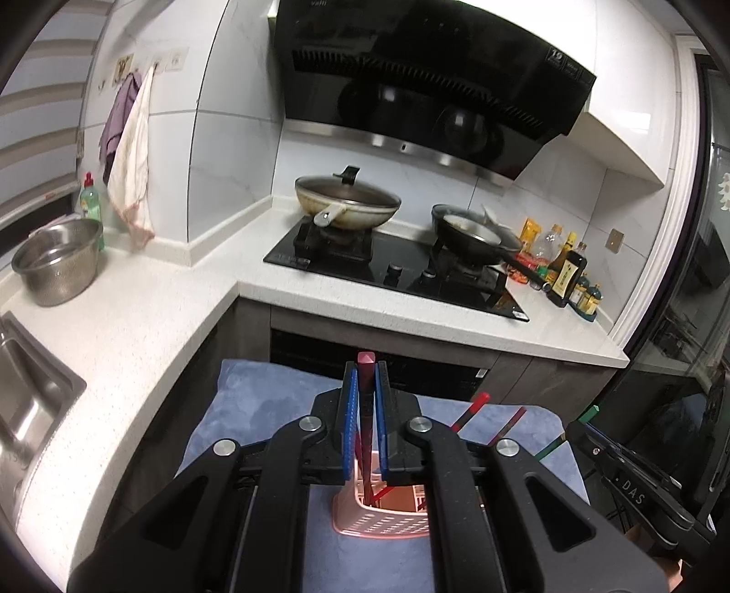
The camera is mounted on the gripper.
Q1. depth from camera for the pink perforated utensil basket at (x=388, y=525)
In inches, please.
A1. It's roughly 8.5 in from the lens.

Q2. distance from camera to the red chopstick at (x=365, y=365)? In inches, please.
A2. Approximately 4.7 in.

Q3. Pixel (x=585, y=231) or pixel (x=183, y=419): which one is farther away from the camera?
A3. Pixel (x=585, y=231) is farther.

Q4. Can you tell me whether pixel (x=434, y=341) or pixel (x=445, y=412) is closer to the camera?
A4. Pixel (x=445, y=412) is nearer the lens.

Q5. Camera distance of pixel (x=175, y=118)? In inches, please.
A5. Depth: 15.5 in.

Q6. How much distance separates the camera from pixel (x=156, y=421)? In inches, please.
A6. 12.4 in from the camera.

